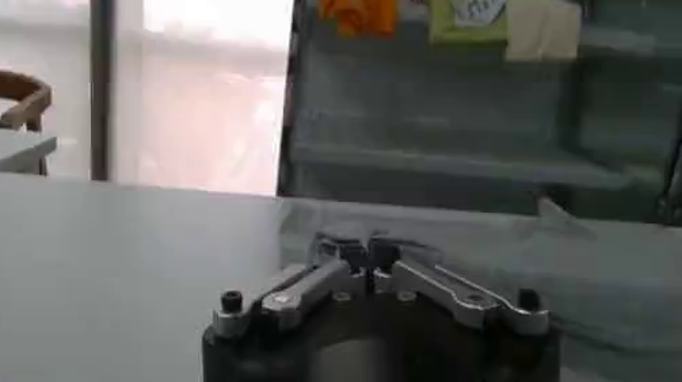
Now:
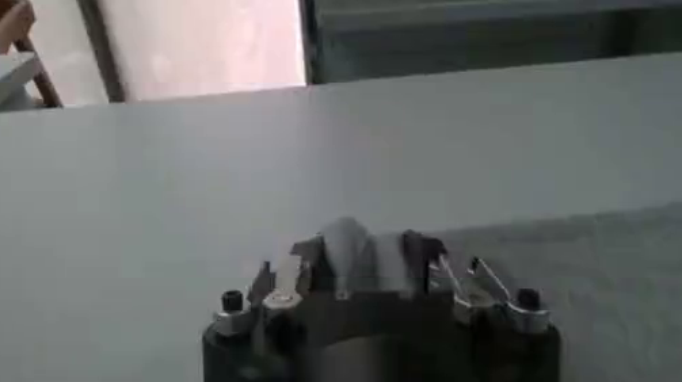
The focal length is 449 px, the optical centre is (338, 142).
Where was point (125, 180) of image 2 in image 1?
[109, 232]
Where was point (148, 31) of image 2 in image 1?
[145, 132]
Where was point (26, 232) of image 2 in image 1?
[35, 252]
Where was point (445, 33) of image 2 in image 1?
[404, 179]
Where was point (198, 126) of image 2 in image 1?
[169, 207]
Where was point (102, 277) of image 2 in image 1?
[81, 284]
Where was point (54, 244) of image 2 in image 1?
[53, 262]
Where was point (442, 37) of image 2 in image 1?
[402, 182]
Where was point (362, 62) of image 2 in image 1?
[328, 192]
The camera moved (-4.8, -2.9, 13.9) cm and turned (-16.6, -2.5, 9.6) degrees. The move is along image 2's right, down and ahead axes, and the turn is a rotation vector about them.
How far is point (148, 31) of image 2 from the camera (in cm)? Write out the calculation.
In image 1: (145, 132)
Lens distortion: small
Without the rotation = (145, 132) rotated by (16.6, 2.5, -9.6) degrees = (151, 32)
Disparity in x = 151 - 148 = 3 px, too small to triangulate
Estimated depth ≈ 152.6 cm
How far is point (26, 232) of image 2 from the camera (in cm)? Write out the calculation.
In image 1: (35, 252)
Lens distortion: small
Without the rotation = (35, 252) rotated by (16.6, 2.5, -9.6) degrees = (85, 163)
Disparity in y = 163 - 232 = -69 px
Pixels from centre = 163 - 142 = 21 px
Depth = (focal length × move down - pixels from centre × move ahead) / disparity = (449 × (-2.9) - 21 × 13.9) / (-69) = (-1302.1 - 291.9) / (-69) = -1594 / (-69) = 23.1 cm
